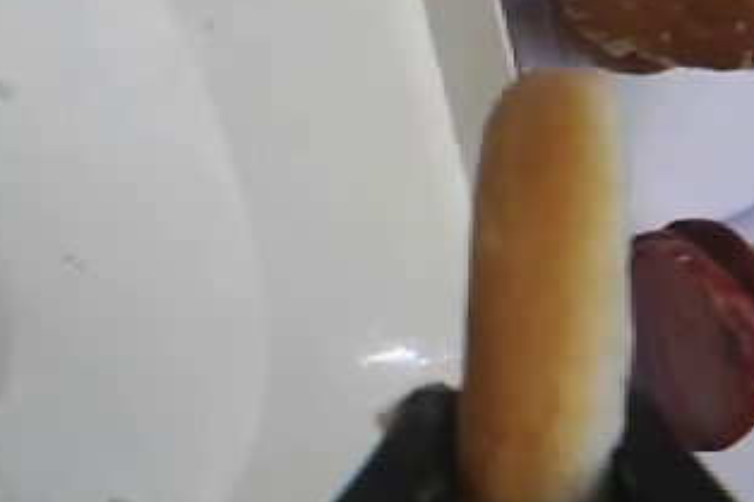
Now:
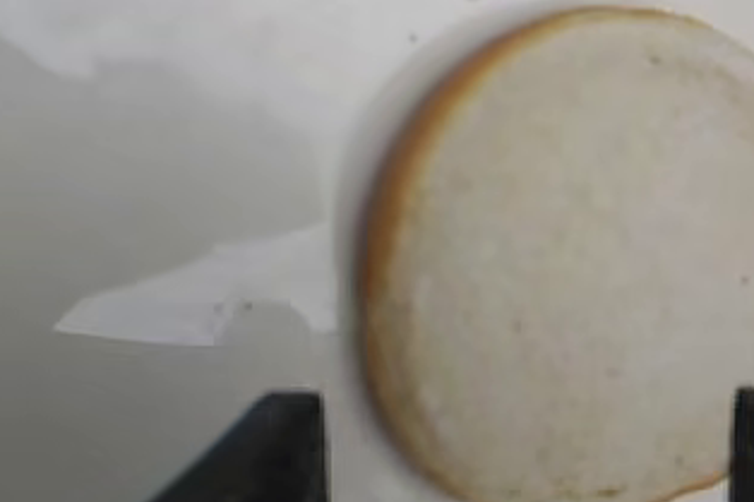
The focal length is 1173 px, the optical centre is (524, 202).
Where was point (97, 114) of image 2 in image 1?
out of view
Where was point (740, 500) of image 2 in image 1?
on the gripper
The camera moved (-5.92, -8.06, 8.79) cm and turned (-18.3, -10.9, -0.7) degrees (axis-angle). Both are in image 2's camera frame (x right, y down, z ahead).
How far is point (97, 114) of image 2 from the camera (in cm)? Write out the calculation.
Same point in image 1: out of view, so can't triangulate
Depth ~ 15.9 cm
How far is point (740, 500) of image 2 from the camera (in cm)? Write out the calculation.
Same point in image 1: it moves with the camera, so can't triangulate
Depth ~ 11.4 cm
